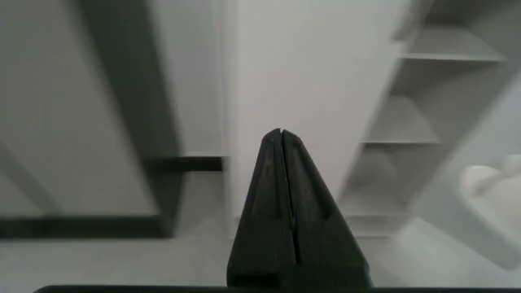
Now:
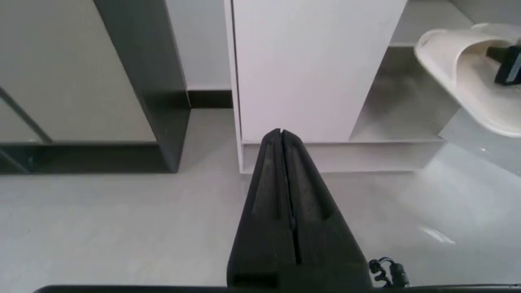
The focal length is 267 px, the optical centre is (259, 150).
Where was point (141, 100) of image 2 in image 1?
[146, 182]
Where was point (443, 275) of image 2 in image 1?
out of view
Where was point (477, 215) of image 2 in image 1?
[444, 280]
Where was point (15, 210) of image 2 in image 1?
[14, 275]
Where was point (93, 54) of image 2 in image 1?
[110, 150]
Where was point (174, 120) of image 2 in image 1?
[172, 189]
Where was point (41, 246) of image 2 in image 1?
out of view
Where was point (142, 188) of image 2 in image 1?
[139, 252]
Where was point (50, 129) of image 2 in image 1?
[61, 203]
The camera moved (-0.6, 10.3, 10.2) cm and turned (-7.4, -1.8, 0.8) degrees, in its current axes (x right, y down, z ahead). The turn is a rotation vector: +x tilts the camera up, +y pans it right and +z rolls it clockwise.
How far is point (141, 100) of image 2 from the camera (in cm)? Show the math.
Same point in image 1: (146, 182)
Lens distortion: small
Corrected for the turn = (146, 182) rotated by (7.4, 1.8, -0.8) degrees = (157, 149)
Parallax in y = 149 − 100 = 49 px
Pixels from centre = 149 − 150 = -1 px
Depth = (focal length × move down − pixels from centre × move ahead) / parallax = (267 × 10.3 − (-1) × 10.2) / 49 = (2750.1 − (-10.2)) / 49 = 2760.3 / 49 = 56.3 cm
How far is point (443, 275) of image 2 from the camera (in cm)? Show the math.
Same point in image 1: out of view, so can't triangulate
Depth by eye ≈ 63.5 cm
